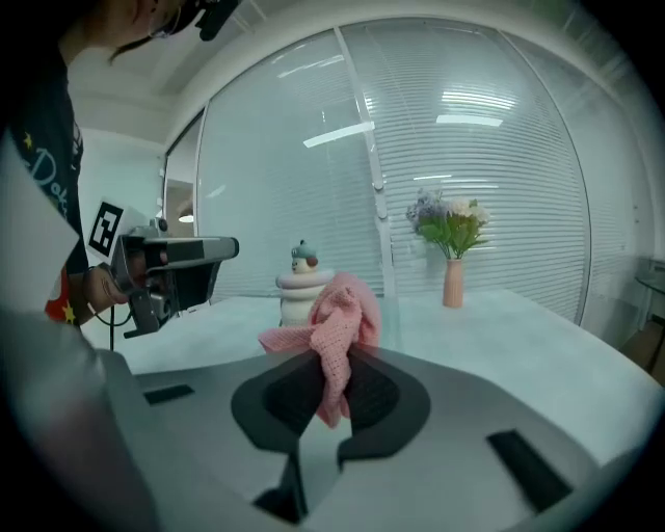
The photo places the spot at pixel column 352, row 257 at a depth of 56.6 cm.
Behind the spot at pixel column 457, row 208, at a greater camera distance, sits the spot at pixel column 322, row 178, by 24.3 cm.
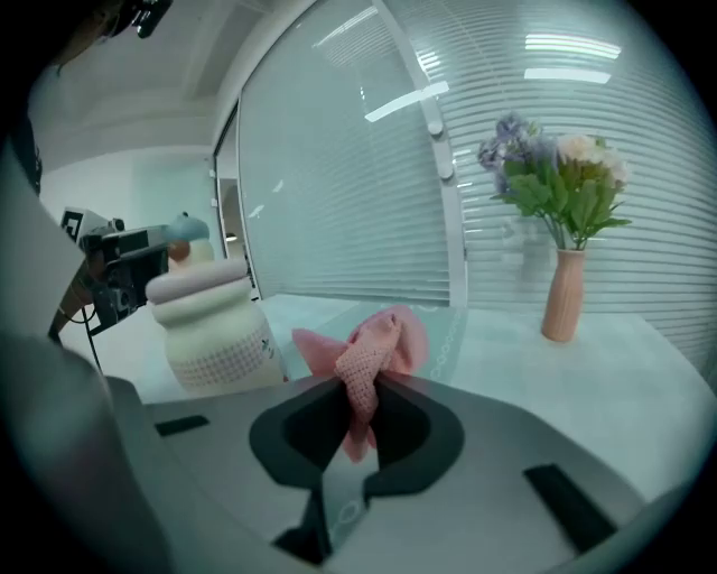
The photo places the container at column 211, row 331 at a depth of 6.8 cm.
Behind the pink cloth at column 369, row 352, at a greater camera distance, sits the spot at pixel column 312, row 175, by 41.7 cm.
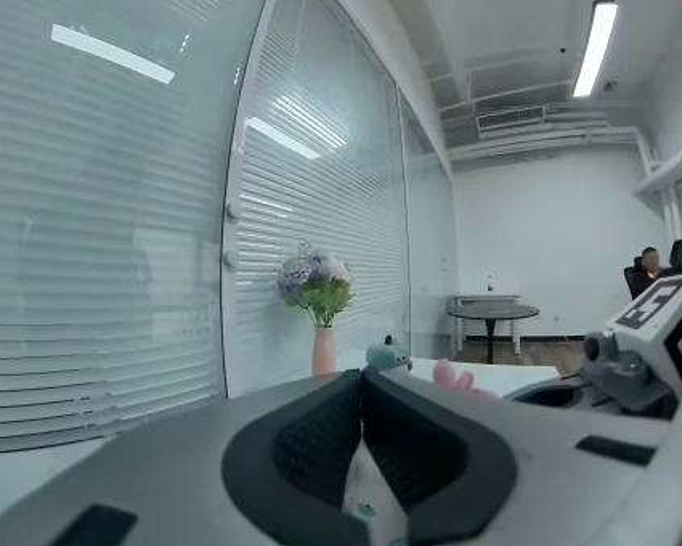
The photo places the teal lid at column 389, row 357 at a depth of 16.1 cm.
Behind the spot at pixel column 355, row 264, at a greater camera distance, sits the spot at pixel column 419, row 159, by 85.7 cm.
